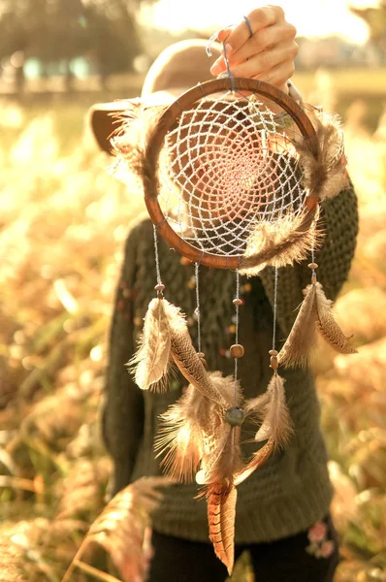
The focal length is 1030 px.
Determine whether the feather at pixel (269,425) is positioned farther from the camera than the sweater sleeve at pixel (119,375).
no
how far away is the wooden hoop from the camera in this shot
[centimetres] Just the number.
101.4
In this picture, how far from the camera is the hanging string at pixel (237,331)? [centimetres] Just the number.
106.3
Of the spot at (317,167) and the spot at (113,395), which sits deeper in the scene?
spot at (113,395)
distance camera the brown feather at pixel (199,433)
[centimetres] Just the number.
110.0
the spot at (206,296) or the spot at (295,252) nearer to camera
spot at (295,252)
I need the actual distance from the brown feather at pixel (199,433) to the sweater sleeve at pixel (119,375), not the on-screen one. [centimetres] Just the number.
54.5
